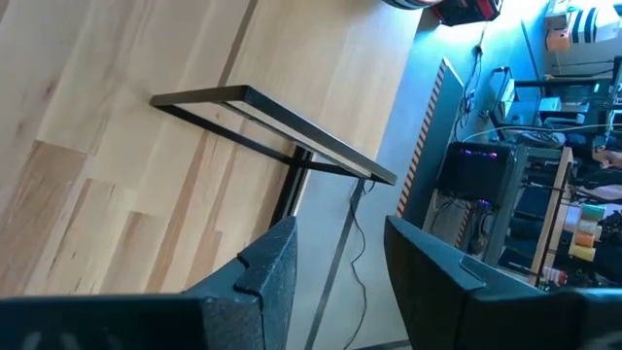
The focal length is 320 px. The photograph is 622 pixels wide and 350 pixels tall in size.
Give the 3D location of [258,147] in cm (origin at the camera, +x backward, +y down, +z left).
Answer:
(-41.9, -3.7, 7.8)

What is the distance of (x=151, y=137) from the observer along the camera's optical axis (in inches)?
12.84

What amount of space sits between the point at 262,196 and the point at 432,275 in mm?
379

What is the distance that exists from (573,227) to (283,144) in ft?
9.566

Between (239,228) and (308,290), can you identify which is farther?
(308,290)

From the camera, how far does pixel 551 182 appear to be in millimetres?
2587

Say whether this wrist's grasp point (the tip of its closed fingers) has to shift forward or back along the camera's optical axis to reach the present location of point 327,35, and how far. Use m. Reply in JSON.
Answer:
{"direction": "forward", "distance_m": 0.167}

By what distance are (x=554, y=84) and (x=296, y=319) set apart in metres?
3.554

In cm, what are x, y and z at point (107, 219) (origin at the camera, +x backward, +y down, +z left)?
(-31.0, 4.3, 20.8)

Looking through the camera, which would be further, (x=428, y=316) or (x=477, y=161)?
(x=477, y=161)

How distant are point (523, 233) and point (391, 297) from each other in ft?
4.144

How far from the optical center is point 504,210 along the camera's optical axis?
242.6 cm

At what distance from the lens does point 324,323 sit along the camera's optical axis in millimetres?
1999

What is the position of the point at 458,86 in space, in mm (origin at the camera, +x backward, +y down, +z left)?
(-2686, -765, -1208)

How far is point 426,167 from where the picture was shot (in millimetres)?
2569

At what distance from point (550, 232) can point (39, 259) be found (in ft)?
9.891

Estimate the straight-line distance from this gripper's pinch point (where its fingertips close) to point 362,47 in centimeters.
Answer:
25.1

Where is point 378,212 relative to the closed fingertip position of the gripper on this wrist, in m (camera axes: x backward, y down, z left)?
(-2.107, 0.240, -0.422)

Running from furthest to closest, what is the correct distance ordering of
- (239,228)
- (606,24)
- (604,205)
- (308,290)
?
(606,24) → (604,205) → (308,290) → (239,228)

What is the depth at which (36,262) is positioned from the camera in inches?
10.93

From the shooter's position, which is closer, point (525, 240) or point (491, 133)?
point (525, 240)

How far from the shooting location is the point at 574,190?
2546mm

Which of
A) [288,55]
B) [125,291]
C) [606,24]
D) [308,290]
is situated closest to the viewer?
[288,55]

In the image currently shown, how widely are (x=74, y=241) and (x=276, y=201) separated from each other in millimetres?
238

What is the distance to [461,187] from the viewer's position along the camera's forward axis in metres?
2.630

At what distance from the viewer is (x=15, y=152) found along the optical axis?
0.256 meters

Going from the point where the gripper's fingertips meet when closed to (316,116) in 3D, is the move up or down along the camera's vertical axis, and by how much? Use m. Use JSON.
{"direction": "up", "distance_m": 0.071}
